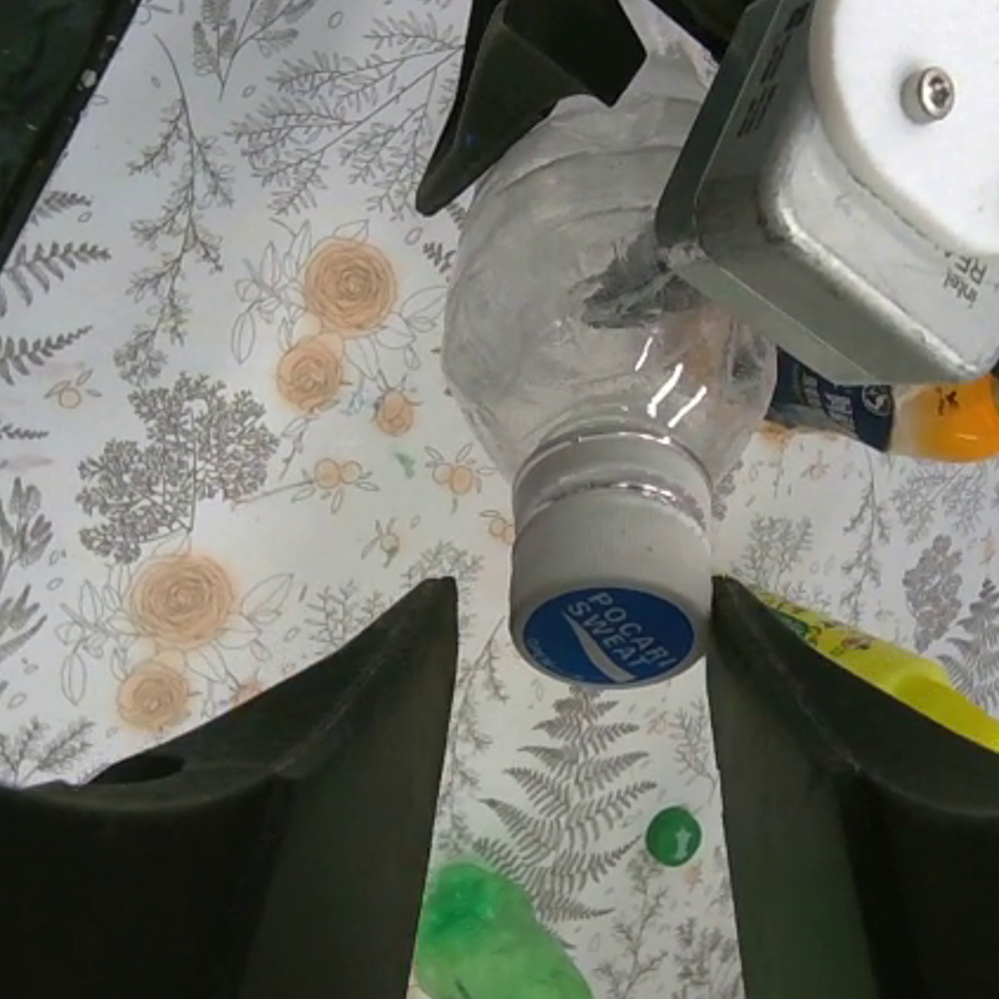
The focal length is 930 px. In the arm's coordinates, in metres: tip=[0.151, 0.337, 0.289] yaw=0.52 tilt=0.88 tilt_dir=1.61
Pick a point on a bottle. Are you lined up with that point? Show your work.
Bottle: pixel (612, 388)
Where the gripper would land if lowered straight down: (580, 599)
Gap right in the picture ≈ 0.007 m
Gap up in the picture ≈ 0.033 m
Picture right, in the arm's axes = (cos(yaw), sin(yaw)) = (cos(0.52), sin(0.52)) = (0.868, 0.497)
Picture up, in the arm's axes = (-sin(yaw), cos(yaw)) = (-0.497, 0.868)
Move = gap right * picture right + gap up * picture up = 0.007 * (0.868, 0.497) + 0.033 * (-0.497, 0.868) = (-0.010, 0.032) m
New position = tip + move = (0.151, 0.337) + (-0.010, 0.032) = (0.141, 0.369) m
Distance to move = sqrt((-0.010)^2 + 0.032^2) = 0.034 m
Lined up (within 0.02 m)? 0.034 >= 0.02, so no
